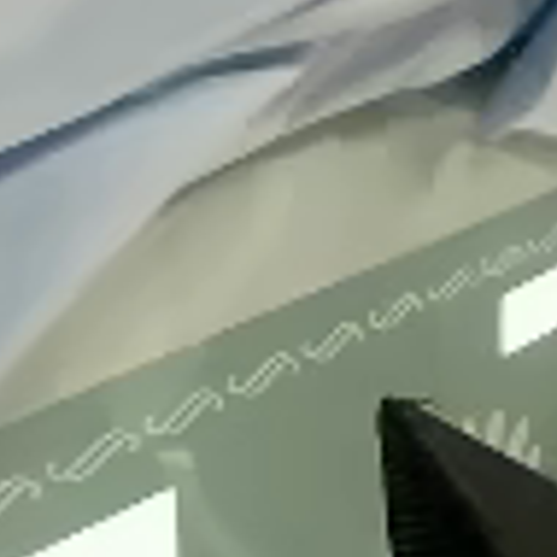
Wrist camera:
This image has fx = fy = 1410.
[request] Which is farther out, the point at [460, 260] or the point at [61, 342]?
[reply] Looks like the point at [460, 260].
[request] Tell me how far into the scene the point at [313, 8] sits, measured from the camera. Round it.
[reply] 15 in, roughly.
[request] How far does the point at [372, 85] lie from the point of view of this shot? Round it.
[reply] Approximately 17 in.
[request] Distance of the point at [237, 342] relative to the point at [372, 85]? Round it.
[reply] Estimated: 4 in.
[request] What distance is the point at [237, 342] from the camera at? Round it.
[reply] About 16 in.
